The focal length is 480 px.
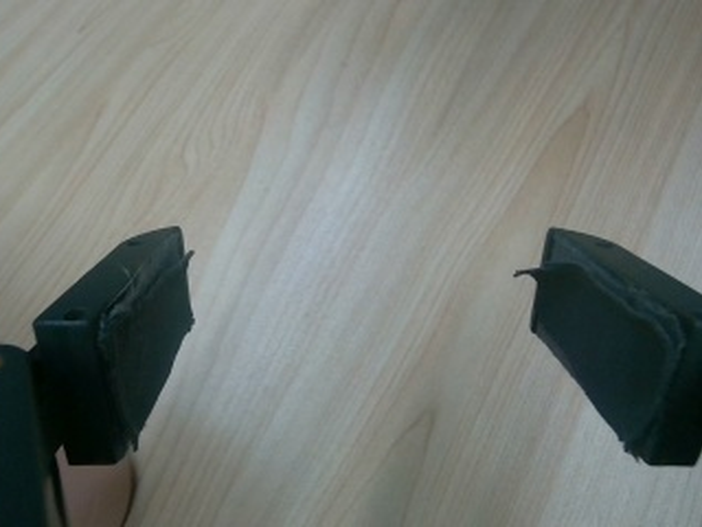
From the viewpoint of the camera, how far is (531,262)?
7.26 inches

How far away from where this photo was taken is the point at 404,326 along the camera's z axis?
0.598ft

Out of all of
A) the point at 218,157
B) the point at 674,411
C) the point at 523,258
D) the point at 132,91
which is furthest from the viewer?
the point at 132,91

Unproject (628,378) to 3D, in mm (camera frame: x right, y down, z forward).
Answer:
(44, 18, 78)

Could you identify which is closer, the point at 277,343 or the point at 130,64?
the point at 277,343

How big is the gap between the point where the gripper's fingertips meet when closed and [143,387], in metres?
0.055

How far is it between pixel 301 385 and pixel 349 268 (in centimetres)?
5.0

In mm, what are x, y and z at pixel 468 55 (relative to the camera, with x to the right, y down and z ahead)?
(56, -100, 231)

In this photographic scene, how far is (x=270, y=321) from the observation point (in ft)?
0.629

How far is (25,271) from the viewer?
0.731 ft

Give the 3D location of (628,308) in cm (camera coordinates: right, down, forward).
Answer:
(4.4, 0.7, 7.7)

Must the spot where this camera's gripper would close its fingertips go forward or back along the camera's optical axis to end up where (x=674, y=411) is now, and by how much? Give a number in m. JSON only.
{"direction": "back", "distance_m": 0.041}

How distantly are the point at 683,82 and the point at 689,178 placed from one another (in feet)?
0.158

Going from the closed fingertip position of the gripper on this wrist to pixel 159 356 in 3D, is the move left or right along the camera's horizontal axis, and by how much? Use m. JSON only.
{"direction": "left", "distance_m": 0.039}

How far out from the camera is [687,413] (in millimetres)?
71

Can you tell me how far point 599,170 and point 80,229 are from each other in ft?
0.775

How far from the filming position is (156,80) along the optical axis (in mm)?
263

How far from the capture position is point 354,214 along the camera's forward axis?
0.205 metres

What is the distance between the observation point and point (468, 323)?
0.179 metres

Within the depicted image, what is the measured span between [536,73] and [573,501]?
0.574 ft

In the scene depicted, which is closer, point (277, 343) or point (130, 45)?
point (277, 343)

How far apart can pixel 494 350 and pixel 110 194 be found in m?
0.194

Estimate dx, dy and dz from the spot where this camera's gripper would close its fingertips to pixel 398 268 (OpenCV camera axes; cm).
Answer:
(1.4, 0.0, 8.0)

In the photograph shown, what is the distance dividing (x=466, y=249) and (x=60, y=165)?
0.708 ft

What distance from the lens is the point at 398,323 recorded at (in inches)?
7.21

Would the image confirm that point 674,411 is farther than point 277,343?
No

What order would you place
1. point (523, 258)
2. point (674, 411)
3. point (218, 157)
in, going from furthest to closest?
point (218, 157) → point (523, 258) → point (674, 411)
